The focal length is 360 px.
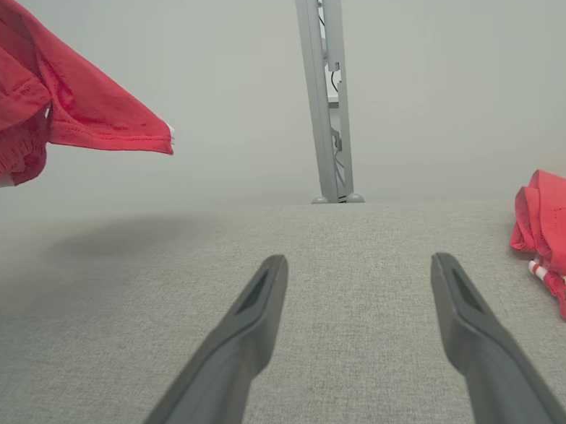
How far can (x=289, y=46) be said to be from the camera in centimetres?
66.6

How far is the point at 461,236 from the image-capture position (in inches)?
12.53

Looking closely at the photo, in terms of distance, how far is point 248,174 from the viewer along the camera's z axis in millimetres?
801

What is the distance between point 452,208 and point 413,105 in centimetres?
34.2

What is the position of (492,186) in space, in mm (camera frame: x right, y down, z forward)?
(429, -55, 676)

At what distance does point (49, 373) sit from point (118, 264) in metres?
0.132

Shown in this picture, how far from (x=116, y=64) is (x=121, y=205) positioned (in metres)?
0.313

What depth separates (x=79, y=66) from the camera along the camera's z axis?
1.117ft

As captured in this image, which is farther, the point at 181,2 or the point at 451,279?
the point at 181,2

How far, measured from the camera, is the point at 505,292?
9.31 inches

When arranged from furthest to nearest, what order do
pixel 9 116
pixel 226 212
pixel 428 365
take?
1. pixel 226 212
2. pixel 9 116
3. pixel 428 365

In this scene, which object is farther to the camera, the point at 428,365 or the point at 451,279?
the point at 428,365

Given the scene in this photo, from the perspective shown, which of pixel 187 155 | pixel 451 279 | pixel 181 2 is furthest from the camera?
pixel 187 155

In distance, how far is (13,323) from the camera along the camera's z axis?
31.3 centimetres

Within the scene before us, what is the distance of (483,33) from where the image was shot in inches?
22.33

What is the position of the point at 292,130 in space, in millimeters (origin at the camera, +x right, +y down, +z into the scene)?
(20, -162, 732)

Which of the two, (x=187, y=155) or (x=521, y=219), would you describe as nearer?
(x=521, y=219)

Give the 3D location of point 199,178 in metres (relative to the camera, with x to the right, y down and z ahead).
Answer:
(-0.177, -0.072, 0.835)

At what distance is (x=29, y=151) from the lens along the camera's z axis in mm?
350

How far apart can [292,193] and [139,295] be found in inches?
20.12

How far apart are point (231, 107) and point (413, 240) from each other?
525 millimetres

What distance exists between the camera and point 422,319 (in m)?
0.228

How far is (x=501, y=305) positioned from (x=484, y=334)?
0.654ft
